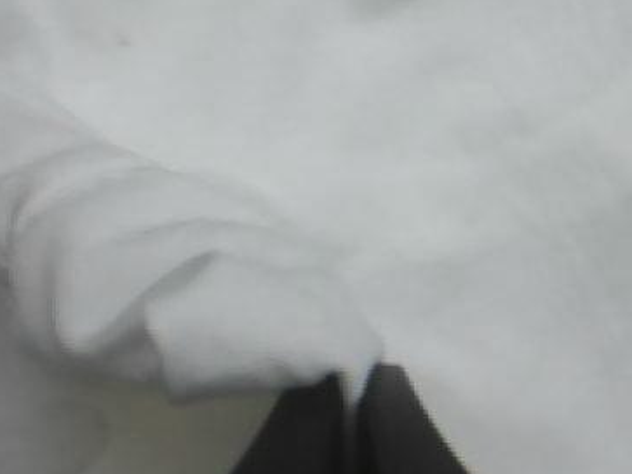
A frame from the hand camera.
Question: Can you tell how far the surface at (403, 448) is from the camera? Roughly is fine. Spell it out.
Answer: nine centimetres

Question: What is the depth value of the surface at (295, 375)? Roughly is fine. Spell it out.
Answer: eleven centimetres

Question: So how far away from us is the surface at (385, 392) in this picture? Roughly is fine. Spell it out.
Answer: eleven centimetres

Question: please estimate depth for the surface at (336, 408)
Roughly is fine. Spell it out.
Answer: ten centimetres

